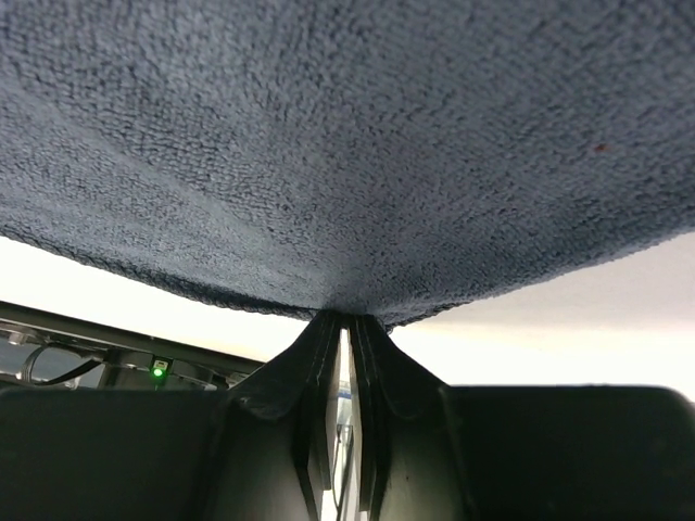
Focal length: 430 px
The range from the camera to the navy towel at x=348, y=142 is 6.8 cm.
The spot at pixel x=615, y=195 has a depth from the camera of 6.9 cm.
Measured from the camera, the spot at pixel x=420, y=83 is 5.6 cm away.
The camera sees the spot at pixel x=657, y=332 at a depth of 12.4 cm.
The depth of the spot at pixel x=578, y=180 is 6.8 cm.
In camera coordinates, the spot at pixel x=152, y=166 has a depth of 8.3 cm.
